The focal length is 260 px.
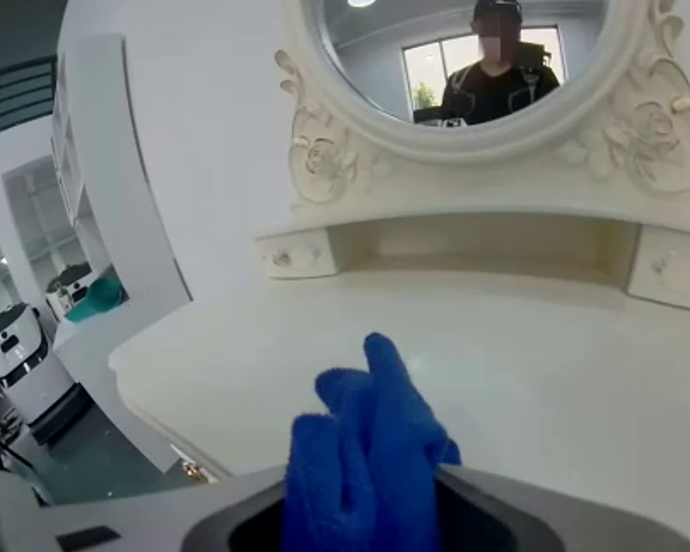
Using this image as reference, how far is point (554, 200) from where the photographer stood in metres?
0.287

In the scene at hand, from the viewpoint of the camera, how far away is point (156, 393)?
0.217 m

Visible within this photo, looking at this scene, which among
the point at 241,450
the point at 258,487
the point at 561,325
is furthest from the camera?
the point at 561,325

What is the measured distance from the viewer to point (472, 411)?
123mm

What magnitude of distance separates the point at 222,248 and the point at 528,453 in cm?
91.7

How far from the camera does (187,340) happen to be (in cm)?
32.4

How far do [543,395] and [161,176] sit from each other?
4.096 feet

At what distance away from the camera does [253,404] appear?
174mm

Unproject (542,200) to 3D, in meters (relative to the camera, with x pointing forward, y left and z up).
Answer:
(0.297, -0.262, 0.116)

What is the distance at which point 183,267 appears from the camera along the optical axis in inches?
42.33

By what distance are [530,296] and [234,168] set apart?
2.372 feet

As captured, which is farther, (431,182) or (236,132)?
(236,132)

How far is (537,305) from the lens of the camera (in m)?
0.209

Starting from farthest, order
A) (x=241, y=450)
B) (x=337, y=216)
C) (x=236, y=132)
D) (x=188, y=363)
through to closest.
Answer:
(x=236, y=132), (x=337, y=216), (x=188, y=363), (x=241, y=450)

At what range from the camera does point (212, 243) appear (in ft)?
2.840

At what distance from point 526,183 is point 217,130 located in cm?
73.3

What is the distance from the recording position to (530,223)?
0.316 m

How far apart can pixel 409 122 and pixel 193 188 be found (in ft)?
2.427

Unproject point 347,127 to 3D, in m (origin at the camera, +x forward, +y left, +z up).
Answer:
(0.421, 0.000, 0.249)

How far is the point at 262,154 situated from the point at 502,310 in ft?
2.002

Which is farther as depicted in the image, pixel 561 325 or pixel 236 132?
pixel 236 132

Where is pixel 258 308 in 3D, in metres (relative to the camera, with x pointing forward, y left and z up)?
(0.366, 0.125, -0.044)
